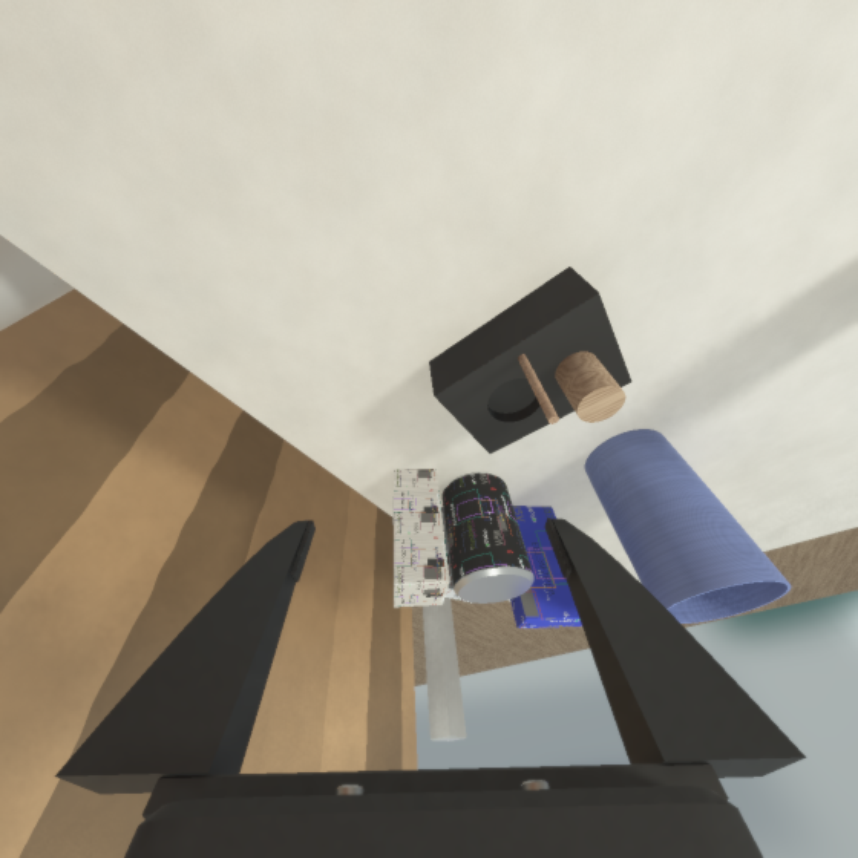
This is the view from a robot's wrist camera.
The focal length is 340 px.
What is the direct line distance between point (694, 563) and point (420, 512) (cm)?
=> 21.3
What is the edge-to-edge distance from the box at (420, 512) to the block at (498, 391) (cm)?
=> 7.7
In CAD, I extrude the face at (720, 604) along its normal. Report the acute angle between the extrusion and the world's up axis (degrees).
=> 90
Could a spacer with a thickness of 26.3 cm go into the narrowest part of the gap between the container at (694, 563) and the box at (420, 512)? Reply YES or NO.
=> NO.
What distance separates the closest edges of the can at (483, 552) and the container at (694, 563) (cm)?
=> 8.5
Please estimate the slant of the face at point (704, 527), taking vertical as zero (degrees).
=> 1
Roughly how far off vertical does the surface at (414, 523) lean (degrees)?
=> 0
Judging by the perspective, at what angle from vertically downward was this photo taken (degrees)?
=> 44
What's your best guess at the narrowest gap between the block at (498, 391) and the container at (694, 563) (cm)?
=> 10.8
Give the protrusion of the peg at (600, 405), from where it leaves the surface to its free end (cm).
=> 3.7
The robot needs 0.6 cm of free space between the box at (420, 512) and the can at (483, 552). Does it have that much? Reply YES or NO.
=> YES.
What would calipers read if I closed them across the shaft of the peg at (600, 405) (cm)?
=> 2.8
